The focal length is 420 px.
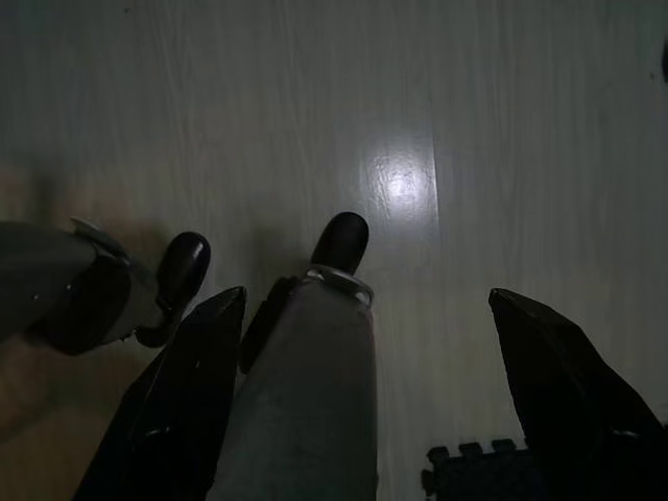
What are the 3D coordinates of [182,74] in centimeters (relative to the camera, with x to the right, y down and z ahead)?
(-22.3, -24.7, 62.1)

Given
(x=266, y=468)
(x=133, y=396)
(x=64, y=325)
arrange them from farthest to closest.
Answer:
1. (x=64, y=325)
2. (x=266, y=468)
3. (x=133, y=396)

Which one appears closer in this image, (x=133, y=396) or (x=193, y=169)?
(x=133, y=396)

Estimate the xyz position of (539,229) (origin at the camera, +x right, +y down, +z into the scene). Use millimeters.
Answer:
(293, -22, 613)

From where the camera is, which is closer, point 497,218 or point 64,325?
point 64,325

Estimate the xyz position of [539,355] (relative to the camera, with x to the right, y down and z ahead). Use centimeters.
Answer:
(4.1, 2.2, 8.5)

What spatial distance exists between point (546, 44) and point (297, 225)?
1.409 ft

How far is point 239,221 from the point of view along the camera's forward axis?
631 millimetres

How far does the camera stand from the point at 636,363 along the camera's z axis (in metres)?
0.616

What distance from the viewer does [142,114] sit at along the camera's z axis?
629mm

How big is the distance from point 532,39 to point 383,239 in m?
0.345

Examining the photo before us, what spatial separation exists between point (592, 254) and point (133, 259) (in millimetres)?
597

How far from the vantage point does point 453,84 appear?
602 millimetres

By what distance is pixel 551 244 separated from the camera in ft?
2.013

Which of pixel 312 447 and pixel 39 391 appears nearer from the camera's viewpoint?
pixel 312 447

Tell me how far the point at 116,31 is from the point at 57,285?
48.2 cm

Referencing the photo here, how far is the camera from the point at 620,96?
1.945 feet

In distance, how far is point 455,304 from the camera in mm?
628

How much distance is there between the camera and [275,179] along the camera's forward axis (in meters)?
0.624

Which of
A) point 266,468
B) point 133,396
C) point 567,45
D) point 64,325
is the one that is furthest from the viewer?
point 567,45

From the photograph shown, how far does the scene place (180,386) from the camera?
7.2 centimetres

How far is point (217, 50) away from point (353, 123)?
0.223 meters

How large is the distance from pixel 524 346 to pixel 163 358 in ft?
0.244
